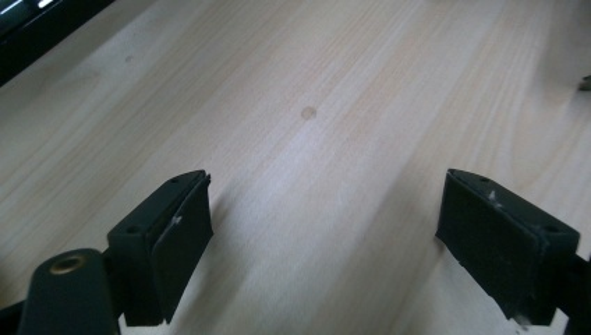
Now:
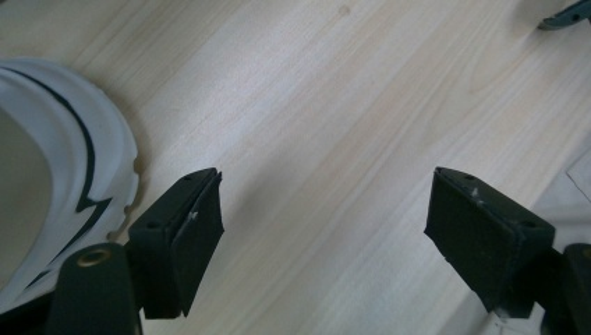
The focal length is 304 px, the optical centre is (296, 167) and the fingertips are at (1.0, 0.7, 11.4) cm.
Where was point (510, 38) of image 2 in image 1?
[548, 107]
